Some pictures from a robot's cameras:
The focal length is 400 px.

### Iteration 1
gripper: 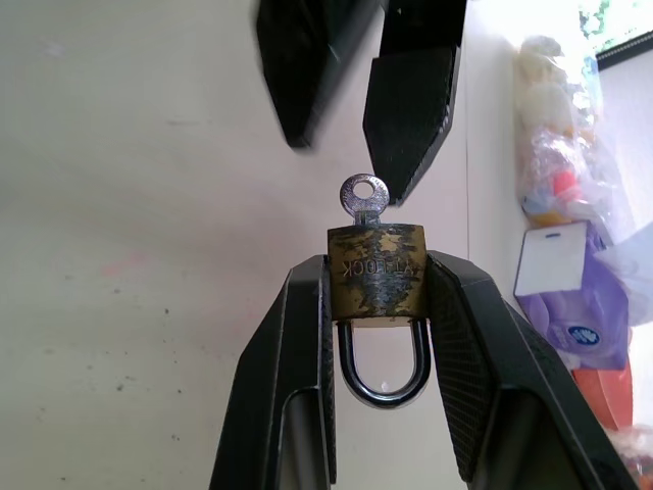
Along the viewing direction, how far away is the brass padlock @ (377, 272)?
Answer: 91mm
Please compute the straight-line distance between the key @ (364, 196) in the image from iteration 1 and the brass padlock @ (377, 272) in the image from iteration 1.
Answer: 22mm
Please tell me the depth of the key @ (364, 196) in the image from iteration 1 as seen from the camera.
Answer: 103mm

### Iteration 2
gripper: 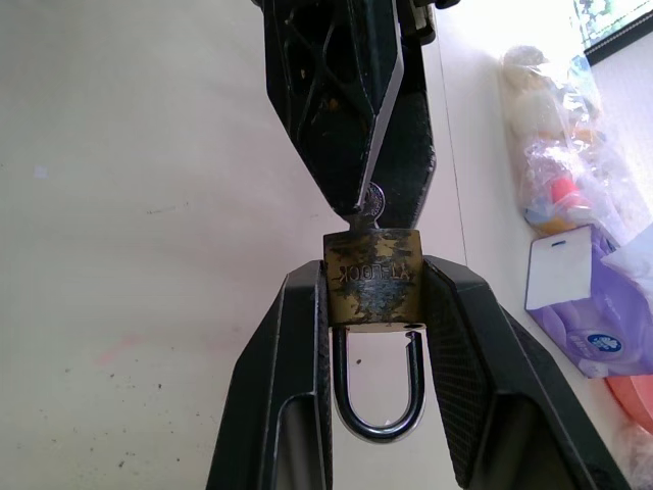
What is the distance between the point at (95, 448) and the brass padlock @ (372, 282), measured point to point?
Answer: 125mm
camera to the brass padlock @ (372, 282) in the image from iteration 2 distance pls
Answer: 92mm
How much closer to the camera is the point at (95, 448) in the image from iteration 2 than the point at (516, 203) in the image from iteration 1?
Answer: 308mm
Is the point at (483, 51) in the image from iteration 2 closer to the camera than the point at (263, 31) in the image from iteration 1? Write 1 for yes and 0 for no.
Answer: 0
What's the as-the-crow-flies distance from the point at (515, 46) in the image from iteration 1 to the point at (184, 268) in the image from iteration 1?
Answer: 585mm
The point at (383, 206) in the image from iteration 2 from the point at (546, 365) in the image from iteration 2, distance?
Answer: 58mm
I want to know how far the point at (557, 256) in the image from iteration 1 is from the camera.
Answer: 379mm
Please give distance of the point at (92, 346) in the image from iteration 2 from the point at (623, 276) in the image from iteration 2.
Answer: 398mm
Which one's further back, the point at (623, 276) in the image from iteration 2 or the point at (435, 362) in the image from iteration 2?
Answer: The point at (623, 276) in the image from iteration 2
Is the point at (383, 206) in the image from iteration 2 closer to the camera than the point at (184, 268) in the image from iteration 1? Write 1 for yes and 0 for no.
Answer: 1
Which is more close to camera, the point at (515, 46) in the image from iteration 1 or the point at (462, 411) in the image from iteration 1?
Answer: The point at (462, 411) in the image from iteration 1
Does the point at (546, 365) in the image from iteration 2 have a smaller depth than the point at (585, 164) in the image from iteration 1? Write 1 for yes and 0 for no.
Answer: 1
